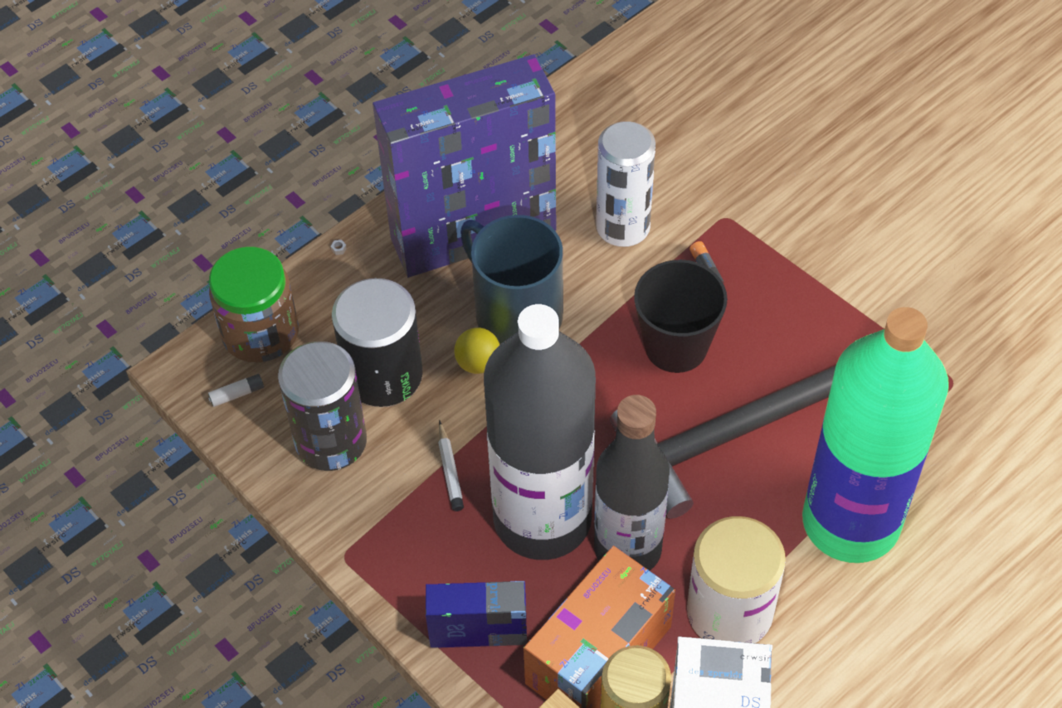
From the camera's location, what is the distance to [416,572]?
1597 millimetres

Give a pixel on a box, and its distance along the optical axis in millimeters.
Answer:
(597, 628), 1482 millimeters

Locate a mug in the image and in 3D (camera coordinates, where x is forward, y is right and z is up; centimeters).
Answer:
(513, 264), at (174.0, -1.6, 8.6)

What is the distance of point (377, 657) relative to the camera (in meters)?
2.417

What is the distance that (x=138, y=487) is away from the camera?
8.407 feet

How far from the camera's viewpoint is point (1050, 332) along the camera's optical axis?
5.652ft

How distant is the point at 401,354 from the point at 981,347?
1.792 ft

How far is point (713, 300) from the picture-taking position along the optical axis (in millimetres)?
1681

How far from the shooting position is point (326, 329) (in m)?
1.738

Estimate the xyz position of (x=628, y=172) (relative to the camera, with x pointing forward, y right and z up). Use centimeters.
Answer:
(168.2, 9.0, 16.8)

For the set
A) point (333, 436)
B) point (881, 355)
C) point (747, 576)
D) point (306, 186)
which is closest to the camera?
point (881, 355)

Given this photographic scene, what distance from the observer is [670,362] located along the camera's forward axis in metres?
1.685

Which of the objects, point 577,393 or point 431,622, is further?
point 431,622

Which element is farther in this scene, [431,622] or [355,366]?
[355,366]

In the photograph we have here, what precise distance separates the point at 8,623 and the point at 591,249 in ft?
3.657

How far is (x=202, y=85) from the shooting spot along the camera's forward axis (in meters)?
2.966

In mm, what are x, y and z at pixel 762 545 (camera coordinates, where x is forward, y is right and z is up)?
(1483, 188, -156)

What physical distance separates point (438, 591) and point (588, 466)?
162 mm

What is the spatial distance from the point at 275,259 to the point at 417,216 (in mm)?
138
